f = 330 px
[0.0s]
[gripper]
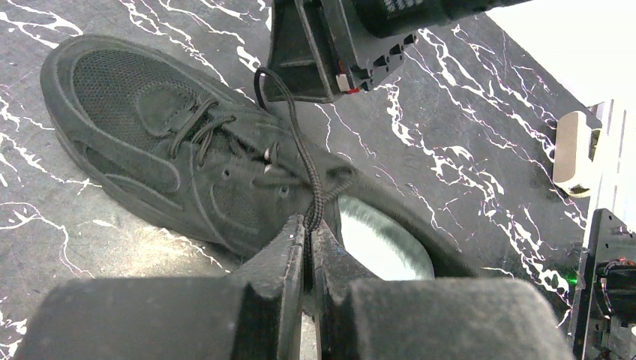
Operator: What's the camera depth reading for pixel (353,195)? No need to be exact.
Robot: 163 millimeters
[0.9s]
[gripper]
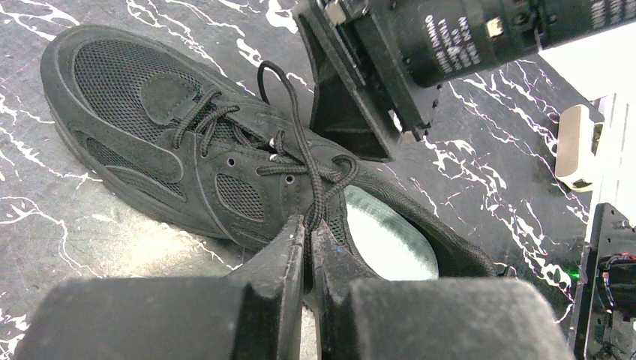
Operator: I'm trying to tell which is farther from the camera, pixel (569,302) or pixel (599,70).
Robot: pixel (599,70)
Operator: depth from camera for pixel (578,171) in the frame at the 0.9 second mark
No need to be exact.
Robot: 361 millimeters
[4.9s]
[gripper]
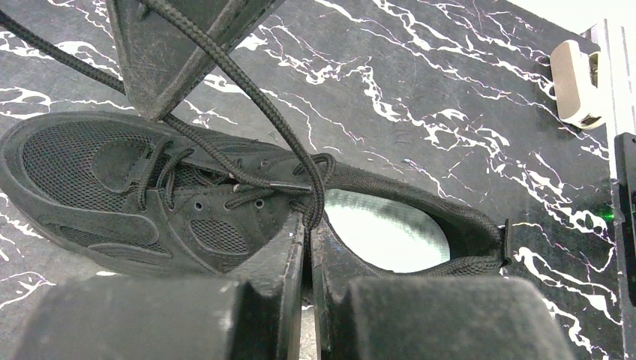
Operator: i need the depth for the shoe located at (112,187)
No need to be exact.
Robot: 160 millimeters
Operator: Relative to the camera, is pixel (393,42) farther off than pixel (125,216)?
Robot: yes
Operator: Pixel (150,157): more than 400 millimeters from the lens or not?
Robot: no
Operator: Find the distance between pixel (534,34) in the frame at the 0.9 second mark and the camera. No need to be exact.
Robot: 134 millimeters
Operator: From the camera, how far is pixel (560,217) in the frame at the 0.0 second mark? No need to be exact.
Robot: 373 millimeters
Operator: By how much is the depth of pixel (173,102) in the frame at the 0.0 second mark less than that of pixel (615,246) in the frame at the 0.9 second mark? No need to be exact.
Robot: 192 millimeters
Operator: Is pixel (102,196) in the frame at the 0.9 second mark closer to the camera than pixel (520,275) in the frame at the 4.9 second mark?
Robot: yes
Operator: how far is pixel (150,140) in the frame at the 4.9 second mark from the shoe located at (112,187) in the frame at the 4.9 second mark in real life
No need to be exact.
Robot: 31 millimeters
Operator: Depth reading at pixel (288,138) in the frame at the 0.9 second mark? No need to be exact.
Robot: 172 millimeters
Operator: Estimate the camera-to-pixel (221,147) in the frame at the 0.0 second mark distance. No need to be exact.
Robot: 182 millimeters
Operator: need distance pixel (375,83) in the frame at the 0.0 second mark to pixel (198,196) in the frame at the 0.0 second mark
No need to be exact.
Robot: 115 millimeters
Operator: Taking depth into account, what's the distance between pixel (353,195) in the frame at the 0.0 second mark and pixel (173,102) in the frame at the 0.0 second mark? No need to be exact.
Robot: 118 millimeters
